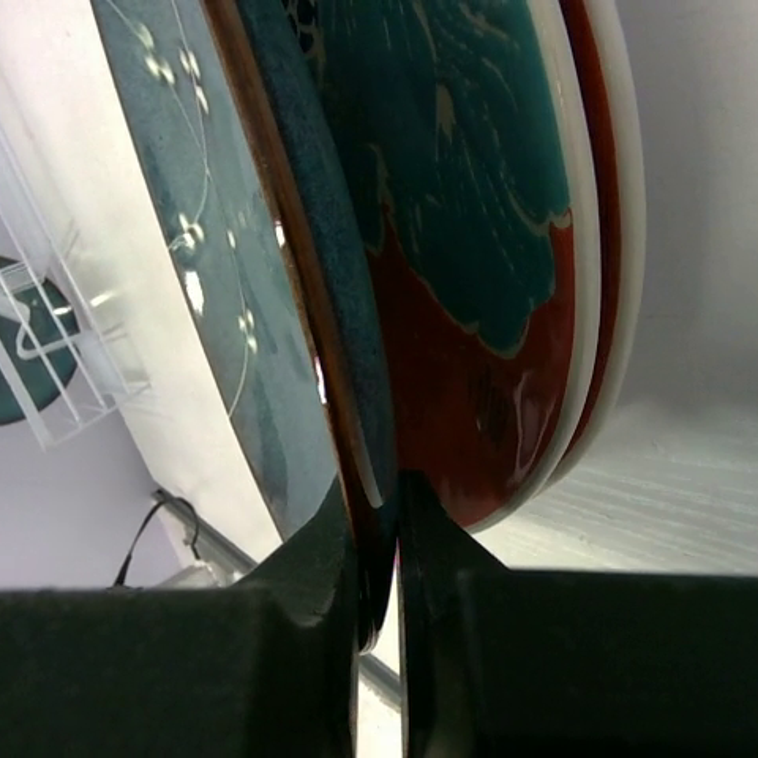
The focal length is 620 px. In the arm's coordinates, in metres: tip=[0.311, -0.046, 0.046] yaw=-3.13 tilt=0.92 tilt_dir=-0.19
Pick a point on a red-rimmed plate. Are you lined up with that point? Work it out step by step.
Red-rimmed plate: at (480, 269)
Going straight down, the gripper lands at: (447, 438)
Gap right in the picture ≈ 0.002 m
Gap up in the picture ≈ 0.048 m
Picture right, in the arm's axes = (cos(yaw), sin(yaw)) = (cos(-3.13), sin(-3.13)) = (-1.000, -0.012)
Picture up, in the arm's axes = (-sin(yaw), cos(yaw)) = (0.012, -1.000)
Move = gap right × picture right + gap up × picture up = 0.002 × (-1.000, -0.012) + 0.048 × (0.012, -1.000) = (-0.001, -0.048) m
Goal = tip + move = (0.311, -0.046) + (-0.001, -0.048) = (0.310, -0.094) m
Distance to move = √((-0.001)² + (-0.048)²) = 0.048 m
Lined up (within 0.02 m)? 0.048 ≥ 0.02, so no
